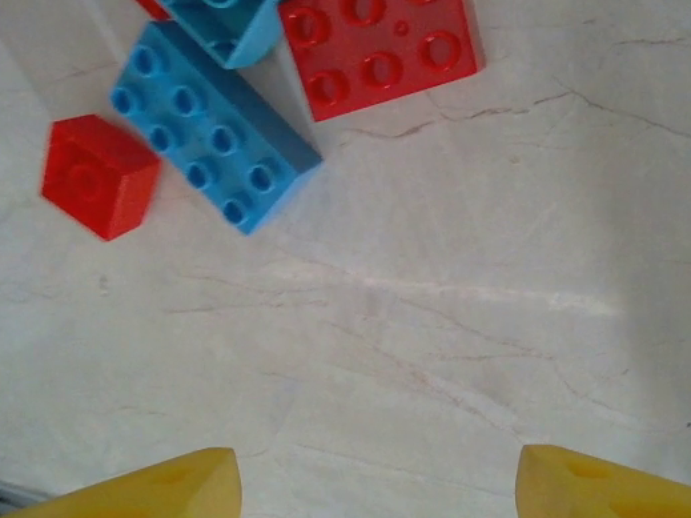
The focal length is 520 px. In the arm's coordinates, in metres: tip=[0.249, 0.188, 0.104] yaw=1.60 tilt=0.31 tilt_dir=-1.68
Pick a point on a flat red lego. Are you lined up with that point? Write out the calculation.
Flat red lego: at (381, 35)
Going straight down, the gripper lands at: (460, 270)
Offset right in the picture ≈ -0.020 m
Offset up in the picture ≈ 0.072 m
Picture right, in the arm's axes = (cos(yaw), sin(yaw)) = (cos(1.60), sin(1.60)) = (-0.029, 1.000)
Picture up, in the arm's axes = (-sin(yaw), cos(yaw)) = (-1.000, -0.029)
Move = offset right × picture right + offset up × picture up = -0.020 × (-0.029, 1.000) + 0.072 × (-1.000, -0.029) = (-0.071, -0.022) m
Target = tip + move = (0.249, 0.188) + (-0.071, -0.022) = (0.178, 0.166) m
Length of the move = √((-0.071)² + (-0.022)²) = 0.074 m
Lined up (within 0.02 m)? 0.074 ≥ 0.02, so no
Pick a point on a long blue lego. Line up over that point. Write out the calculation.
Long blue lego: at (215, 128)
Going straight down, the gripper lands at: (460, 270)
Offset right in the picture ≈ -0.072 m
Offset up in the picture ≈ 0.047 m
Picture right, in the arm's axes = (cos(yaw), sin(yaw)) = (cos(1.60), sin(1.60)) = (-0.029, 1.000)
Picture up, in the arm's axes = (-sin(yaw), cos(yaw)) = (-1.000, -0.029)
Move = offset right × picture right + offset up × picture up = -0.072 × (-0.029, 1.000) + 0.047 × (-1.000, -0.029) = (-0.045, -0.073) m
Target = tip + move = (0.249, 0.188) + (-0.045, -0.073) = (0.204, 0.115) m
Length of the move = √((-0.045)² + (-0.073)²) = 0.086 m
Lined up to begin with (within 0.02 m)? 0.086 ≥ 0.02, so no
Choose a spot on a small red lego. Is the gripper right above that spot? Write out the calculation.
Small red lego: at (99, 175)
Going straight down, the gripper lands at: (460, 270)
Offset right in the picture ≈ -0.121 m
Offset up in the picture ≈ 0.031 m
Picture right, in the arm's axes = (cos(yaw), sin(yaw)) = (cos(1.60), sin(1.60)) = (-0.029, 1.000)
Picture up, in the arm's axes = (-sin(yaw), cos(yaw)) = (-1.000, -0.029)
Move = offset right × picture right + offset up × picture up = -0.121 × (-0.029, 1.000) + 0.031 × (-1.000, -0.029) = (-0.027, -0.122) m
Target = tip + move = (0.249, 0.188) + (-0.027, -0.122) = (0.222, 0.066) m
Length of the move = √((-0.027)² + (-0.122)²) = 0.125 m
Lined up (within 0.02 m)? 0.125 ≥ 0.02, so no
